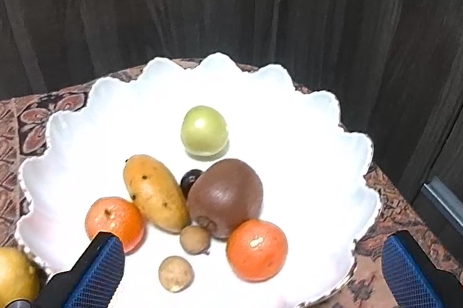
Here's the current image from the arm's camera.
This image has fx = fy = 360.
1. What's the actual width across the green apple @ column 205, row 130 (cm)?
4.5 cm
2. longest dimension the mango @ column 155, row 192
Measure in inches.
2.9 in
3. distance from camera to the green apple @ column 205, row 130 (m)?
0.324 m
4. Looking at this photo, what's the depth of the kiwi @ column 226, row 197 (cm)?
25.7 cm
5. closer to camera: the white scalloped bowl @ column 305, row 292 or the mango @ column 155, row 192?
the white scalloped bowl
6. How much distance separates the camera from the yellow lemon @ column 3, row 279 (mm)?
198 mm
